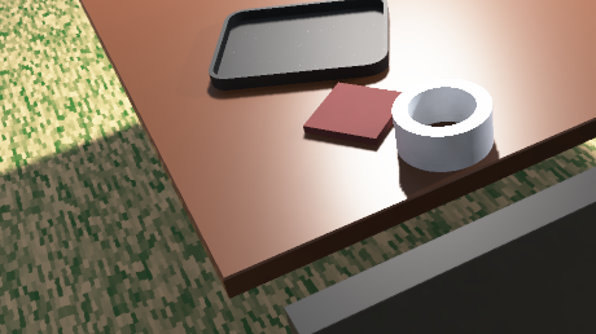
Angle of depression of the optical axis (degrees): 37
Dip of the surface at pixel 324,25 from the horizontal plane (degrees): 0
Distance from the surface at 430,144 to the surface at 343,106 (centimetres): 16
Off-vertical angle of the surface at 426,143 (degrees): 1
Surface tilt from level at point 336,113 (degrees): 0
